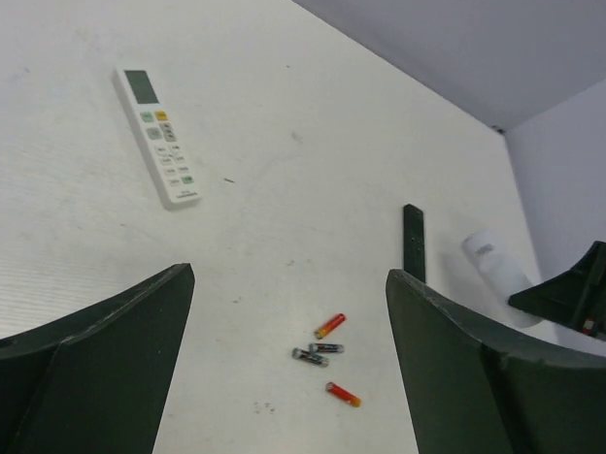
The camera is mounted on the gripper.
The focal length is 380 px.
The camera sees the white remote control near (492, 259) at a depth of 511 millimetres.
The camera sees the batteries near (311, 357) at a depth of 392 millimetres.
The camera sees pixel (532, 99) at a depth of 851 millimetres.
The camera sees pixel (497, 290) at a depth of 490 millimetres.
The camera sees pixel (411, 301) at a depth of 119 millimetres.
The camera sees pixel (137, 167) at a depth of 357 millimetres.
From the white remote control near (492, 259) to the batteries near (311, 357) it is 288 millimetres.
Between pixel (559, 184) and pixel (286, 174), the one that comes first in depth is pixel (286, 174).
